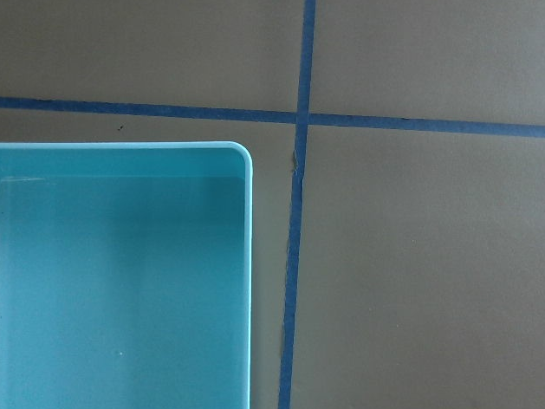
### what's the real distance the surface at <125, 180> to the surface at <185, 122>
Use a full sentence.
The surface at <185, 122> lies at a distance from the surface at <125, 180> of about 74 mm.

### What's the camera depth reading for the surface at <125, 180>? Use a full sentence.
The surface at <125, 180> sits 355 mm from the camera.

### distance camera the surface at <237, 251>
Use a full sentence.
Measured from the camera, the surface at <237, 251> is 351 mm away.

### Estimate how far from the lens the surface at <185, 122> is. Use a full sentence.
In camera coordinates, the surface at <185, 122> has a depth of 358 mm.

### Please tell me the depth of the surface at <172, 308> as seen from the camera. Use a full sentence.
From the viewpoint of this photo, the surface at <172, 308> is 350 mm away.

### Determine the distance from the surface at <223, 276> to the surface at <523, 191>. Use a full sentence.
The Euclidean distance from the surface at <223, 276> to the surface at <523, 191> measures 273 mm.

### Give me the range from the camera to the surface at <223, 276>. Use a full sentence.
The distance between the lens and the surface at <223, 276> is 350 mm.

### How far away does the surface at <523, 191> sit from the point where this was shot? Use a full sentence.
The camera sees the surface at <523, 191> at a depth of 348 mm.

